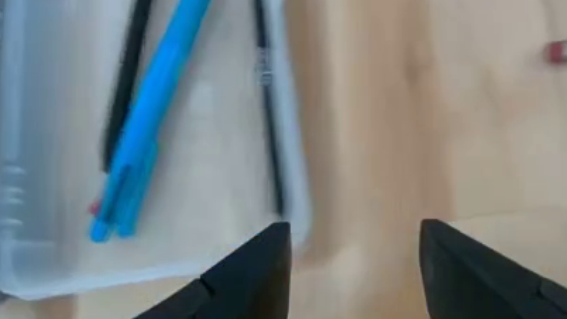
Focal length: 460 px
If I exchange the positions of the black pen at x=264, y=54 and the blue pen at x=130, y=175, which way does the blue pen at x=130, y=175 travel in this photo, right or left?
A: right B: left
A

To keep a tool well away from the blue pen at x=130, y=175, on which side of the black pen at x=264, y=54 should it wait, right or left in the image?
A: right B: left
A

